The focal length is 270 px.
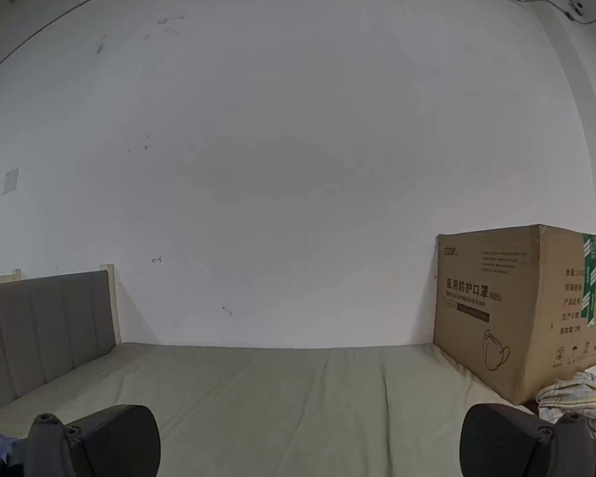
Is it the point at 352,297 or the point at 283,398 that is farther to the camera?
the point at 352,297

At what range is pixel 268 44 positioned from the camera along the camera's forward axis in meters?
1.161

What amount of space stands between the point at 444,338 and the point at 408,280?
0.974 feet

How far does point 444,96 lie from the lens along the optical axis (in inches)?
44.61

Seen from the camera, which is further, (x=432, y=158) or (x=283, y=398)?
(x=432, y=158)

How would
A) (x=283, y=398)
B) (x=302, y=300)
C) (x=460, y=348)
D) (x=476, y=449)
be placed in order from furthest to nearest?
(x=302, y=300), (x=460, y=348), (x=283, y=398), (x=476, y=449)

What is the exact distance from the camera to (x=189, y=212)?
1.119m

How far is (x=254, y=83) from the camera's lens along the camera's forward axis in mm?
1149

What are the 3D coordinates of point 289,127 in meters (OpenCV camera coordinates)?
(-0.039, -0.490, 1.136)

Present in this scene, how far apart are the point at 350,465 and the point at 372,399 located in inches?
10.77

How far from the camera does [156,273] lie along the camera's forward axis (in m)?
1.104

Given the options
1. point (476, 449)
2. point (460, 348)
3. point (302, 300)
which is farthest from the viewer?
point (302, 300)

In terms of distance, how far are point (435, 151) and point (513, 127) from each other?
1.971 ft

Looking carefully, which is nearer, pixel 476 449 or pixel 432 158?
pixel 476 449

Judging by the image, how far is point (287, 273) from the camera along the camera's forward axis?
1101 mm

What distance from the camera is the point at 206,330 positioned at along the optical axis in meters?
1.086

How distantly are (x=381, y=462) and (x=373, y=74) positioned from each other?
1.464 m

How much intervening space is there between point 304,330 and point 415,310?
498 mm

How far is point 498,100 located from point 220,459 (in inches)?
75.34

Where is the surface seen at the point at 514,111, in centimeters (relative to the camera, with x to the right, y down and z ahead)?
(120.9, -79.1, 112.4)

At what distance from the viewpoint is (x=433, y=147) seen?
112.3 cm

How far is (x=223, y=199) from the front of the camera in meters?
1.121

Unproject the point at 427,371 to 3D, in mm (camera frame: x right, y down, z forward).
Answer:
(438, 435, 762)
